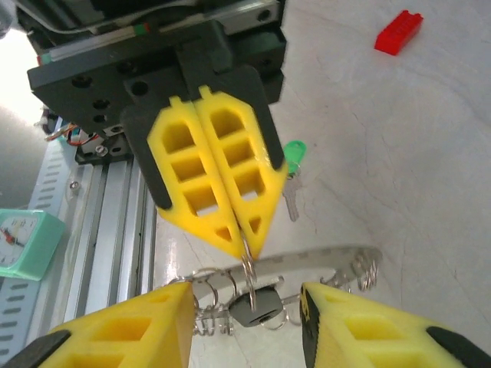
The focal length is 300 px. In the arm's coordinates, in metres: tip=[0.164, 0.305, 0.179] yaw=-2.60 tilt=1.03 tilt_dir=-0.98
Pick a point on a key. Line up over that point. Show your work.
Key: pixel (292, 185)
Spot straight below the gripper: (264, 346)
Gap right in the picture: about 0.035 m
Gap up in the picture: about 0.144 m
Picture right, in the arm's axes = (cos(yaw), sin(yaw)) = (cos(-2.60), sin(-2.60)) = (-0.857, -0.516)
Picture up, in the arm's axes = (-sin(yaw), cos(yaw)) = (0.516, -0.857)
Move = gap right * picture right + gap up * picture up = 0.035 * (-0.857, -0.516) + 0.144 * (0.516, -0.857) = (0.044, -0.141) m
New position = tip + move = (0.164, 0.305) + (0.044, -0.141) = (0.208, 0.164) m
Length of the move = sqrt(0.044^2 + (-0.141)^2) = 0.148 m
Lined up before moving (within 0.02 m)? 0.148 >= 0.02, so no
